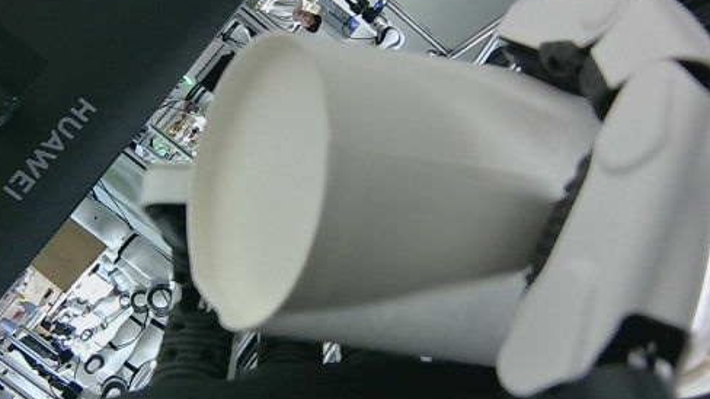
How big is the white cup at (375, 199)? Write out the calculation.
True span ≈ 6.6 cm
Edge pixels: (192, 169), (542, 228)
Span in the image = √((542 - 192)² + (228 - 169)²) = 355 px
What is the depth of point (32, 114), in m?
0.600
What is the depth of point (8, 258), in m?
0.581
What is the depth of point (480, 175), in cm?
10.7
